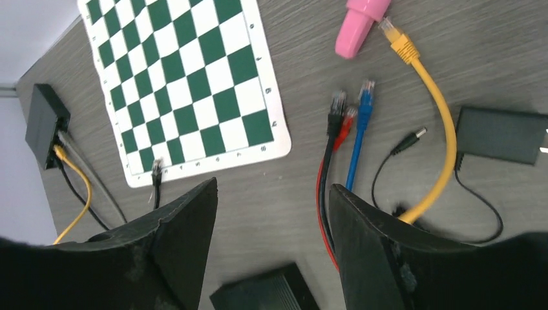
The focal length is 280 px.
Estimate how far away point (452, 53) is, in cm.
21.8
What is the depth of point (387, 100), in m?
0.25
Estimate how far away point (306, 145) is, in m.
0.30
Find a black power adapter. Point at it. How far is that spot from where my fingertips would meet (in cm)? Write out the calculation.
Where the fingertips would meet: pixel (269, 187), depth ≈ 14.9 cm
Black power adapter: pixel (501, 135), depth ≈ 19.0 cm
Ahead = object depth − fingertip depth = 19.0 − 14.9 = 4.1 cm
Right of the fingertips ≈ 15.8 cm
Down from the fingertips ≈ -3.1 cm
Straight-line distance = √(ahead² + right² + down²) = √(4.1² + 15.8² + (-3.1)²) = 16.6 cm
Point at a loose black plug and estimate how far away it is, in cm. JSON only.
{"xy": [156, 169], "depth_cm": 42.0}
